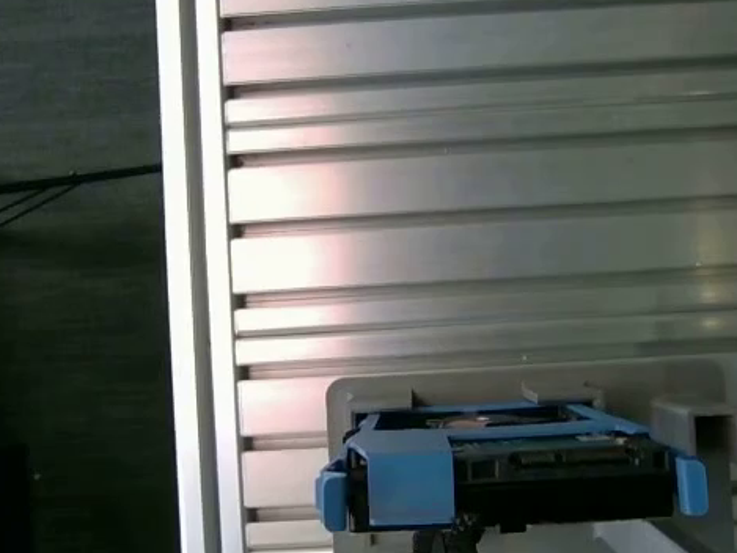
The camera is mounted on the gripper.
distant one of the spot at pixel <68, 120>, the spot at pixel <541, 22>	The spot at pixel <68, 120>.
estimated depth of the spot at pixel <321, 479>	7.2 inches.
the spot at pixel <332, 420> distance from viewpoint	13.2 inches.
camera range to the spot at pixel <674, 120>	13.4 inches.
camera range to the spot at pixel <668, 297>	13.2 inches.
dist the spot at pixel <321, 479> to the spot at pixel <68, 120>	49.6 inches.
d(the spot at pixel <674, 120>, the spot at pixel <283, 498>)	12.0 inches.
